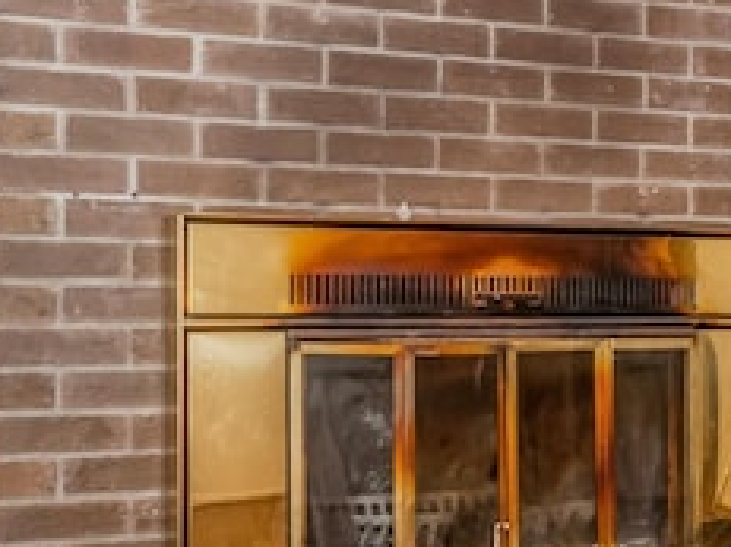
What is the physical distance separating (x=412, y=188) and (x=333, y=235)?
0.70 ft

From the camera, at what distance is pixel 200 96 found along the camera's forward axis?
2295 mm

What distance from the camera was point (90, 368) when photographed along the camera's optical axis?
2.20 metres

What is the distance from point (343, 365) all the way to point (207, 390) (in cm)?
24

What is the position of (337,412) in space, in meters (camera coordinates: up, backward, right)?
(-0.24, -2.26, -0.05)

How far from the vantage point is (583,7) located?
2.57 m

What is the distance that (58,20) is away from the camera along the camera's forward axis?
223 cm

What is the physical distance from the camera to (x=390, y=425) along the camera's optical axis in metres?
2.28

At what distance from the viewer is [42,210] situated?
2.20 metres

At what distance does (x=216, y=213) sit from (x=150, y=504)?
49 cm

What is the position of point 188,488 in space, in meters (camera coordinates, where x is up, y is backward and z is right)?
(-0.35, -2.15, -0.28)

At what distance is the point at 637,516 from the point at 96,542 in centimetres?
98

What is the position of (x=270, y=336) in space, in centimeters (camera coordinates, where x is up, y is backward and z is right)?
(-11, -222, -15)

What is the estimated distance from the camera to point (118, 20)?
226 cm

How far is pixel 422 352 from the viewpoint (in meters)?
2.30

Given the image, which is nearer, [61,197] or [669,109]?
[61,197]

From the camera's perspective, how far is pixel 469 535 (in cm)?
232

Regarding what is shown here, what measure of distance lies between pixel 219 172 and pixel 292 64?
230 millimetres

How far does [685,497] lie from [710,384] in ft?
0.74
